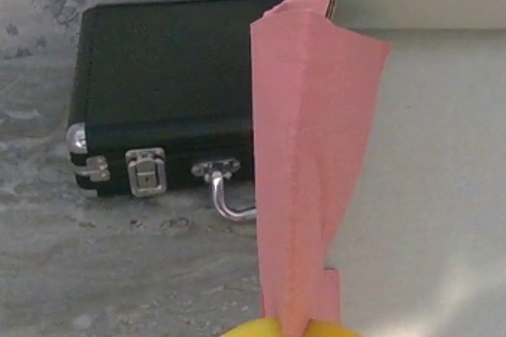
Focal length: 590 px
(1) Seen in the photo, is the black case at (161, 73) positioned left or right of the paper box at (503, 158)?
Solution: Left
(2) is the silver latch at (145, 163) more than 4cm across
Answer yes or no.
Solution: No
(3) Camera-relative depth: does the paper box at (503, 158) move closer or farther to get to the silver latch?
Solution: Farther
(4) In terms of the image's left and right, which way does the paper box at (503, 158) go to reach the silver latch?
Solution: Left
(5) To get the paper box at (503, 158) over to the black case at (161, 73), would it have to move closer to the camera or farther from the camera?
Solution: Farther
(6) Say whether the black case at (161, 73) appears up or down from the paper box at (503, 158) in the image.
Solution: Up
